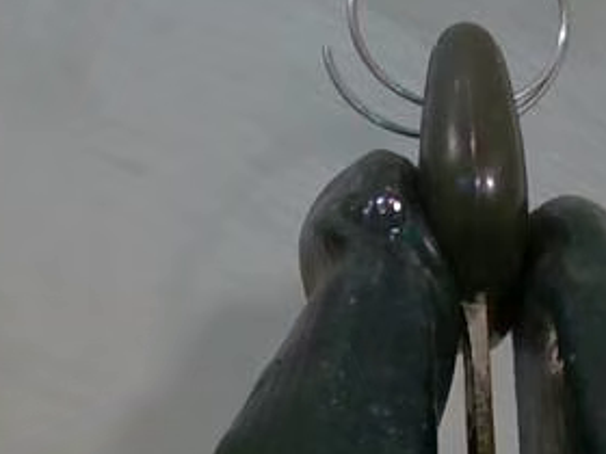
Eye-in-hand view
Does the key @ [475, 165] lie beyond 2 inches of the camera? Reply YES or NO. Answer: YES.
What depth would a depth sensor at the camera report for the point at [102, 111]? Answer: The point at [102, 111] sits about 10.7 inches away.
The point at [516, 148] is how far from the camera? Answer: About 3.7 inches from the camera.
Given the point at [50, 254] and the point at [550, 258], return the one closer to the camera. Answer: The point at [550, 258] is nearer the lens.
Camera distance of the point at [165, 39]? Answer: It's about 9.4 inches away.
